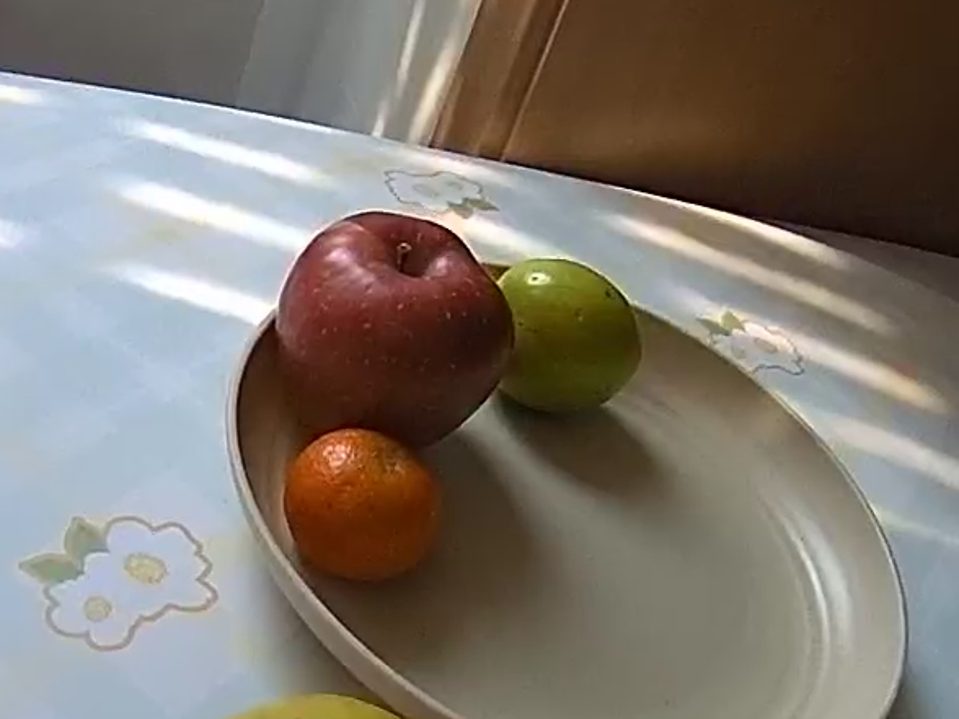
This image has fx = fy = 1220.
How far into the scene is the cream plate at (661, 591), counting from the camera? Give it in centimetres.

about 32.8 cm

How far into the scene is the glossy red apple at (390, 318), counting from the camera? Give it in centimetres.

about 29.2 cm

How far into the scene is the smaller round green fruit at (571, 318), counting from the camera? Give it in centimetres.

about 34.3 cm

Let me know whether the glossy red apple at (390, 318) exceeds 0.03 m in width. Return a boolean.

true

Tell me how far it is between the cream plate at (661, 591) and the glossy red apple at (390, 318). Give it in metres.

about 0.109 m

